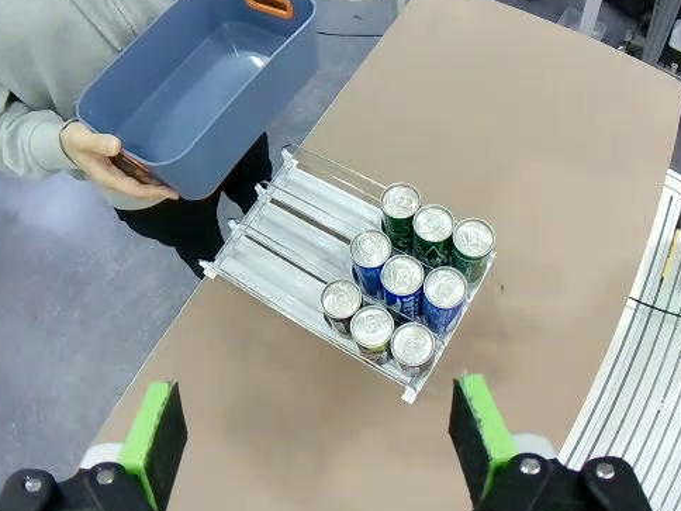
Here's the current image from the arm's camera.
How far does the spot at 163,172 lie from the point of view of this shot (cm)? Roughly 50.1 centimeters.
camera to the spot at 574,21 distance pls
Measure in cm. 195.5 centimeters from the camera.
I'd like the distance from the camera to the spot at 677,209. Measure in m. Looks like 0.859 meters.
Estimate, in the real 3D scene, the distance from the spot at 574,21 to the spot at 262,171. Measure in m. About 1.706 meters.
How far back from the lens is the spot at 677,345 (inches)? Close to 30.1 inches.
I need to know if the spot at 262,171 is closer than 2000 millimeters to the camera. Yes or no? yes
